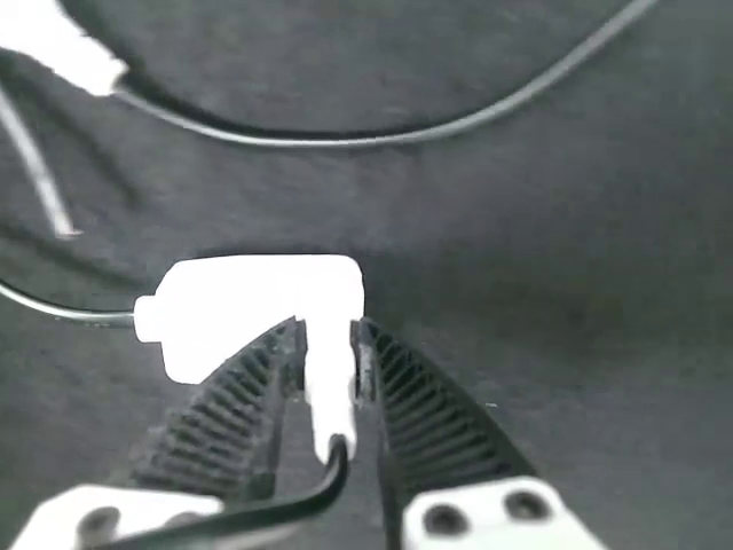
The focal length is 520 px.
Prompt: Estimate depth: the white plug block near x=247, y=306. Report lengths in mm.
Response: Estimated at 132 mm.

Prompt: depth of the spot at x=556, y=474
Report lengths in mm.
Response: It's 161 mm away.

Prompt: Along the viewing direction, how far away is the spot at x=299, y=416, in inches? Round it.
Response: Its depth is about 6 in.

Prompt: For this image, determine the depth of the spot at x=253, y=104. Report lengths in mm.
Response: 124 mm from the camera.

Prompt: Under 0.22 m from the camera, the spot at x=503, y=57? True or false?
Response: true

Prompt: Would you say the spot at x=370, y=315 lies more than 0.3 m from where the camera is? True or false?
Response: false

